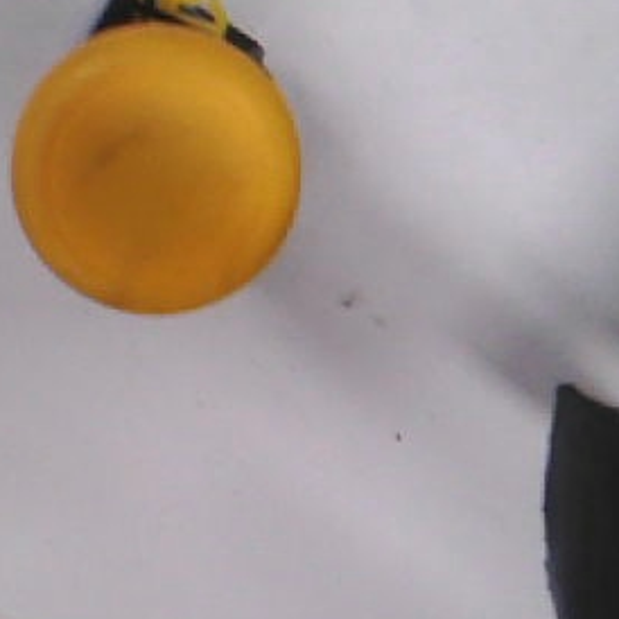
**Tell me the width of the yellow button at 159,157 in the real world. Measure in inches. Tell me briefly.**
Measured across, the yellow button at 159,157 comes to 1.5in.

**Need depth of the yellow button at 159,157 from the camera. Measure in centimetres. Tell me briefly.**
Relative to the camera, the yellow button at 159,157 sits at a depth of 14.3cm.

